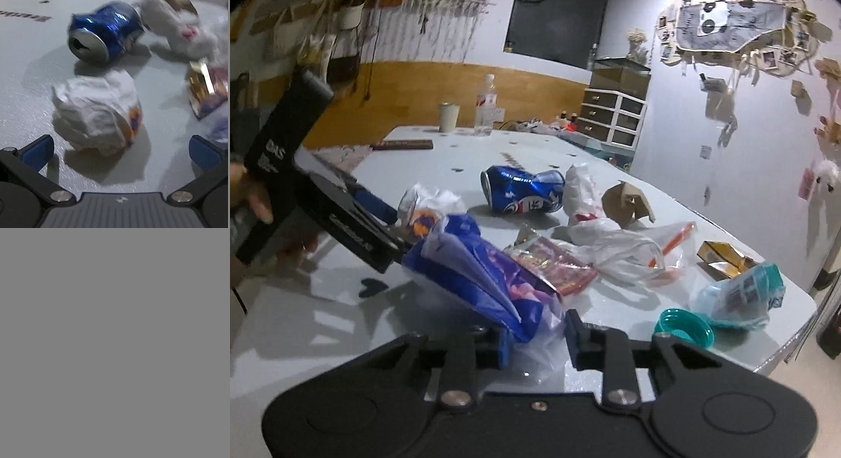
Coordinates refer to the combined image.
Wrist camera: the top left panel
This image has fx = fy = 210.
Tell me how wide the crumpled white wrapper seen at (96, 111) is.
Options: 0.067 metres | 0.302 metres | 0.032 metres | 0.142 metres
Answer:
0.067 metres
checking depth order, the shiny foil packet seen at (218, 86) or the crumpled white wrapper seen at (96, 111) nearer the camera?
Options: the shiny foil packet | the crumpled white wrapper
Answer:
the crumpled white wrapper
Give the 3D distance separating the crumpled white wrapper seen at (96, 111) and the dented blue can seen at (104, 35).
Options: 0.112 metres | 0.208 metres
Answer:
0.112 metres
